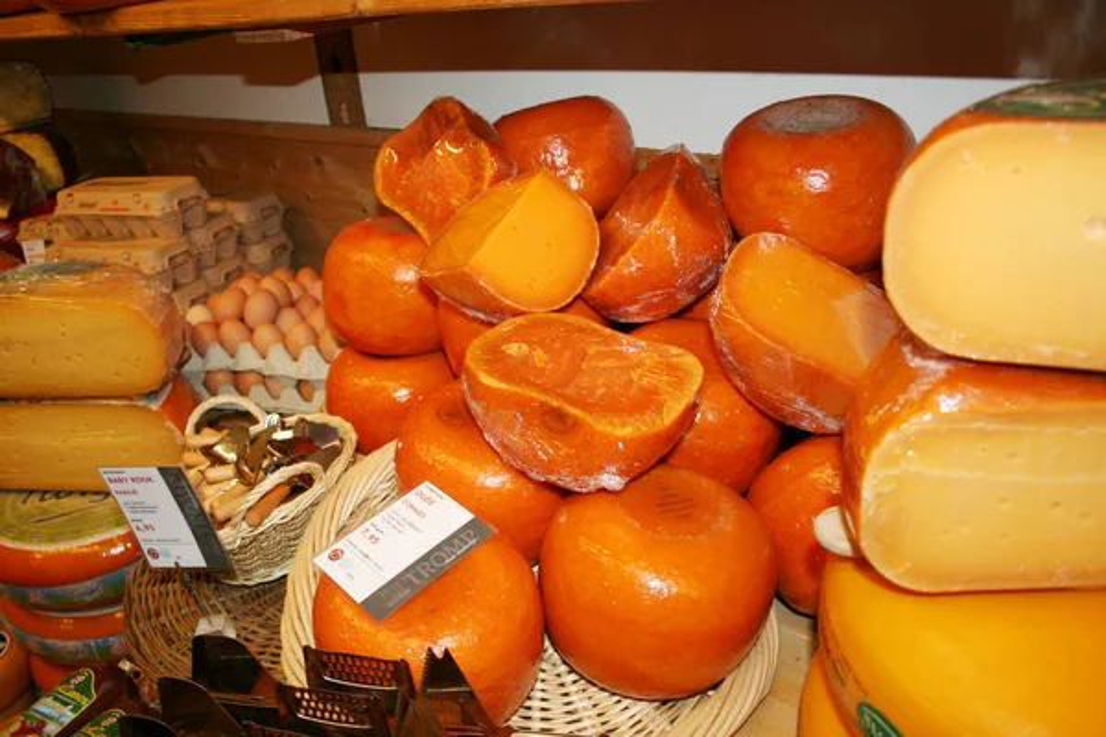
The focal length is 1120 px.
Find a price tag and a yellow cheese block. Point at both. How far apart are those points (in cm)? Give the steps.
Price tag: at (402, 549), depth ≈ 63.2 cm
Yellow cheese block: at (515, 249), depth ≈ 68.6 cm
Offset in the image plane ≈ 18.5 cm
Depth offset = 68.6 - 63.2 = 5.4 cm
Distance = √(offset in the image plane² + depth offset²) = √(18.5² + 5.4²) = 19.3 cm
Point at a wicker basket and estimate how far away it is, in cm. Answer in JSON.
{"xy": [284, 518], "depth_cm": 77.5}
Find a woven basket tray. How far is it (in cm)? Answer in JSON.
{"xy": [185, 610], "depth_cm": 83.5}
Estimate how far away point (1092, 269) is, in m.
0.464
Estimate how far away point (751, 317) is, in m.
0.628
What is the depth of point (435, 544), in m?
0.631
